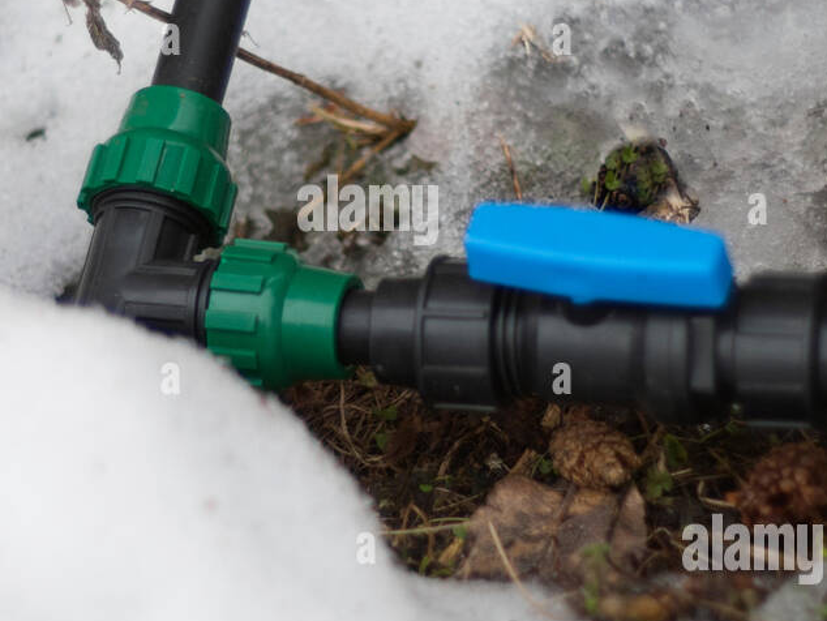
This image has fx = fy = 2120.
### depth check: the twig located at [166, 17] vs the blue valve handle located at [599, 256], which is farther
twig

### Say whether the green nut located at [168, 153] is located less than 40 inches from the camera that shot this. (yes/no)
Yes.

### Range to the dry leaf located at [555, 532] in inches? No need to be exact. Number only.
25

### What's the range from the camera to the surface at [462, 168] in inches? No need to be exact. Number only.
29

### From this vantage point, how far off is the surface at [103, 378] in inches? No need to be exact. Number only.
24

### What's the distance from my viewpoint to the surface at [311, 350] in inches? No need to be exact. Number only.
24

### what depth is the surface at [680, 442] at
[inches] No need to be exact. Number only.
25

